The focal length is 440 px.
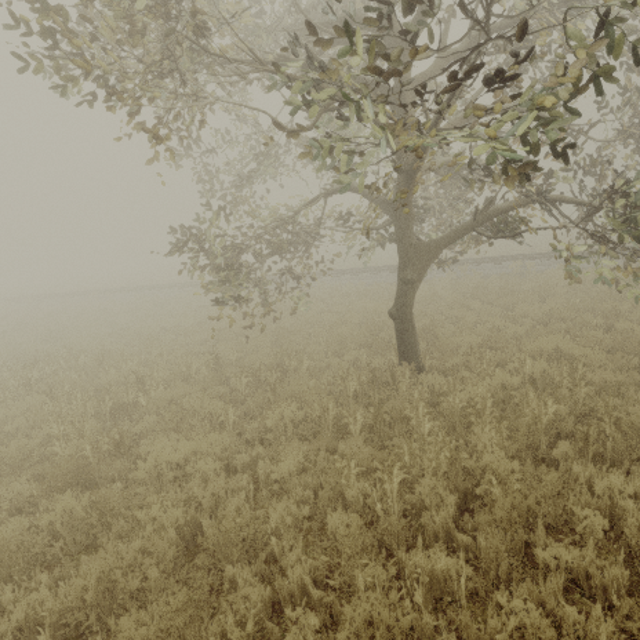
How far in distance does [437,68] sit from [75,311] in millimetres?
23329

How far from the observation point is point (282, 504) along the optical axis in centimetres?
515

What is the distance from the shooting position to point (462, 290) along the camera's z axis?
16567 millimetres

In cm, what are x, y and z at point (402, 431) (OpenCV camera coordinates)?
(126, 163, 668)

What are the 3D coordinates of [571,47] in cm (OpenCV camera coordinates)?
(185, -200, 290)

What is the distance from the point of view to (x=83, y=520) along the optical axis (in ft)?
18.7

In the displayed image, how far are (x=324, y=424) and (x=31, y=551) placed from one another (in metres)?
3.81

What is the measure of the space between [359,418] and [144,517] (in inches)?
115

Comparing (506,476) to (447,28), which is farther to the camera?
(447,28)

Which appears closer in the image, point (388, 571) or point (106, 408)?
point (388, 571)

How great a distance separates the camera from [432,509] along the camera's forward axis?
4.90 meters

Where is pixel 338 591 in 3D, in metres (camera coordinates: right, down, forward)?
(0.19, 2.35, 4.12)

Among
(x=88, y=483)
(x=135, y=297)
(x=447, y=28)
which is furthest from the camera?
(x=135, y=297)

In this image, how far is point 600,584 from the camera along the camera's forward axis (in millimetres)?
3761

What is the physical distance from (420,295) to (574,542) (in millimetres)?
12490

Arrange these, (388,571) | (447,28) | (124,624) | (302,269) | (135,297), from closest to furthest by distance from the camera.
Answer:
1. (124,624)
2. (388,571)
3. (447,28)
4. (302,269)
5. (135,297)

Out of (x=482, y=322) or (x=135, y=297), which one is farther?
(x=135, y=297)

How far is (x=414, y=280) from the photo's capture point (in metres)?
8.33

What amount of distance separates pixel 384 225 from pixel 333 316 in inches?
226

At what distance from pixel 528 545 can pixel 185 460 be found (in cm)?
498

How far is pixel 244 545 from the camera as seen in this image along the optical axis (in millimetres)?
4839

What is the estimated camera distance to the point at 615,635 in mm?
3205

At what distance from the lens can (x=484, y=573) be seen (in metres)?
4.15
